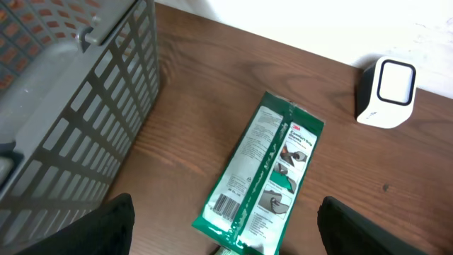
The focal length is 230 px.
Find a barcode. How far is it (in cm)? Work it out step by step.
Location: (225, 209)
Endpoints: (216, 202), (236, 213)
Apparent span = √((236 - 216)² + (213 - 202)²) = 23 px
Real span ≈ 3.4 cm
Depth = focal length · real span / apparent span = 230 · 3.4 / 23 = 34.0 cm
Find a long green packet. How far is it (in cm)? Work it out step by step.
Location: (243, 219)
Endpoints: (230, 159), (297, 196)
Apparent span = √((297 - 230)² + (196 - 159)²) = 77 px
Real span ≈ 13.2 cm
Depth = focal length · real span / apparent span = 230 · 13.2 / 77 = 39.4 cm
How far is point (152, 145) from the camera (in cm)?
42.0
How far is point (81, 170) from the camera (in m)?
0.239
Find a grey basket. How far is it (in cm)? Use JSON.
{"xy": [78, 133], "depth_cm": 20.7}
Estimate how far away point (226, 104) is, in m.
0.467
